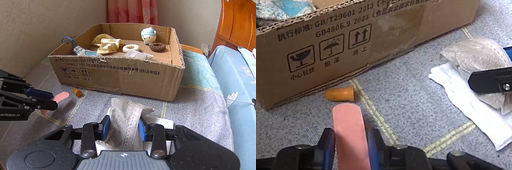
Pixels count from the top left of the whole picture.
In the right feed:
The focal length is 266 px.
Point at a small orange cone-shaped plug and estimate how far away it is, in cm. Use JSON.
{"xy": [340, 94], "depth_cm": 21.1}
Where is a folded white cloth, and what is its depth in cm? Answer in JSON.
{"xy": [480, 114], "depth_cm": 19.6}
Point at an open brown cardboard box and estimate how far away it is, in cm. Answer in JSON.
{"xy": [356, 33], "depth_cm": 19.5}
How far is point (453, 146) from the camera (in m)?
0.191
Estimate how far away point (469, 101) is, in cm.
20.6
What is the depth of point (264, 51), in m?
0.158
